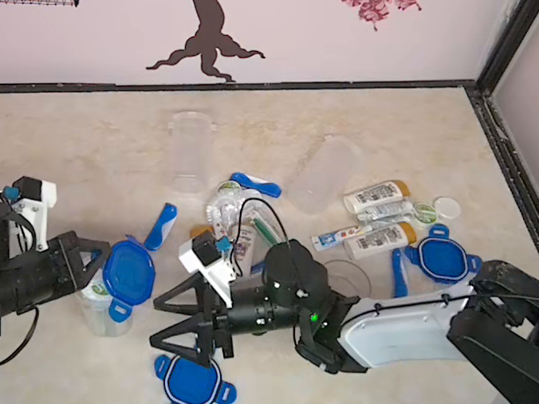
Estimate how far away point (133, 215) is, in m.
1.04
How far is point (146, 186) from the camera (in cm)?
109.1
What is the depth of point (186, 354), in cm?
71.0
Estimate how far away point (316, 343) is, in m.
0.68
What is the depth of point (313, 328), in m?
0.71
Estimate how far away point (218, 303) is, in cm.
71.6
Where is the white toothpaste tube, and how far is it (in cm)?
(320, 241), 99.6 cm
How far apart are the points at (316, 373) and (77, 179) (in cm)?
58.5
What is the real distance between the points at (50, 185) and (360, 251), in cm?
54.4
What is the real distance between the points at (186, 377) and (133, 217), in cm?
30.1
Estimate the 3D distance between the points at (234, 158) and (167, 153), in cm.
13.2
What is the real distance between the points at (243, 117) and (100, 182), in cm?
32.0
